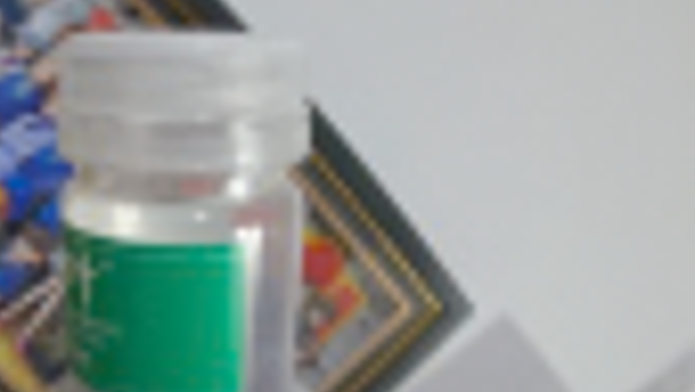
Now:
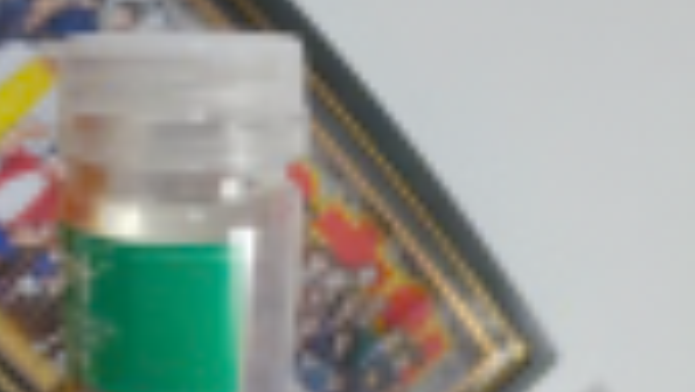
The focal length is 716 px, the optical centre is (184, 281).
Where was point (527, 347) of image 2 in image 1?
[441, 300]
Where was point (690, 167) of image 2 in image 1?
[601, 128]
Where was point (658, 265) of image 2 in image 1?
[573, 225]
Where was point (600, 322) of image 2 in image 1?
[518, 282]
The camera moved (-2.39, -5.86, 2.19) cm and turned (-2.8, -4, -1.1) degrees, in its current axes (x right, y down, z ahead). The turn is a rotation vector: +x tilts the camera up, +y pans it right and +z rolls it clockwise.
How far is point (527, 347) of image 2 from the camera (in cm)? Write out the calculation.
Same point in image 1: (441, 300)
Lens distortion: too large to triangulate
Estimated depth ~ 49.7 cm
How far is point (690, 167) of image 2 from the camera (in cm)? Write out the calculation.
Same point in image 1: (601, 128)
Lens distortion: too large to triangulate
Estimated depth ~ 51.0 cm
